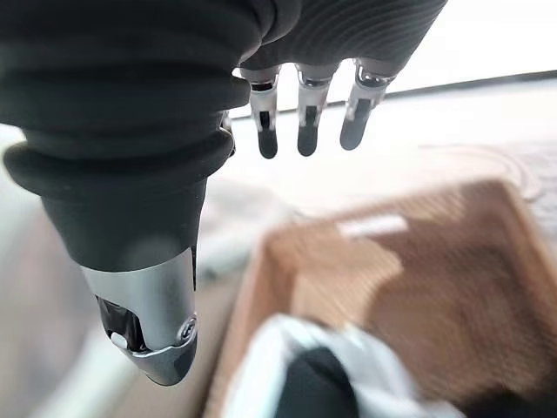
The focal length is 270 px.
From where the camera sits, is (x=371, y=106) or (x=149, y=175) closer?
(x=149, y=175)

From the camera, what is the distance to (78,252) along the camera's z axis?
2.79 inches

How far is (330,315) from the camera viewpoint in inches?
14.44

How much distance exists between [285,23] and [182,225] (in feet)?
0.176

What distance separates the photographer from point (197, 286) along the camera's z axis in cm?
35.0

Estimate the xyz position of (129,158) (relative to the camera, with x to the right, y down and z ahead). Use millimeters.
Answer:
(-24, -11, 48)

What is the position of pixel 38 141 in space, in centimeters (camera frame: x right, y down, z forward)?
(-3.7, -1.3, 4.5)

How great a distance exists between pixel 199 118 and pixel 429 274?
36.4 centimetres

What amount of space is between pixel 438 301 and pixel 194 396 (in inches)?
11.09

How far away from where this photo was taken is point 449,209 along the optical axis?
302 millimetres

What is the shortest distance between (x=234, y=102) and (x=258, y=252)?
1.067ft

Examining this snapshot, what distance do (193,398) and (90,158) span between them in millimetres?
281

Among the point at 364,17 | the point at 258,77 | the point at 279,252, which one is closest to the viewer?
the point at 364,17

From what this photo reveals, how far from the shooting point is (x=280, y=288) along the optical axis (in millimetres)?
397

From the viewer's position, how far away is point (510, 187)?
0.250 meters

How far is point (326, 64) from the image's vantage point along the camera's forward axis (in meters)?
0.095

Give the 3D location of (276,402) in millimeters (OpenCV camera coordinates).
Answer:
(9, 161, 244)

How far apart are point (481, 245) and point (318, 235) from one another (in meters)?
0.176

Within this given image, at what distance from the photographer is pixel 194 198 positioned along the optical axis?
68 millimetres

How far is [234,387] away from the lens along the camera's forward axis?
270 millimetres

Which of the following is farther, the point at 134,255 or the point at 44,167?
the point at 134,255

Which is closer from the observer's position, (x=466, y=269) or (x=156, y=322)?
(x=156, y=322)

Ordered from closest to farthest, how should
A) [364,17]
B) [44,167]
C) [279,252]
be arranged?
1. [44,167]
2. [364,17]
3. [279,252]
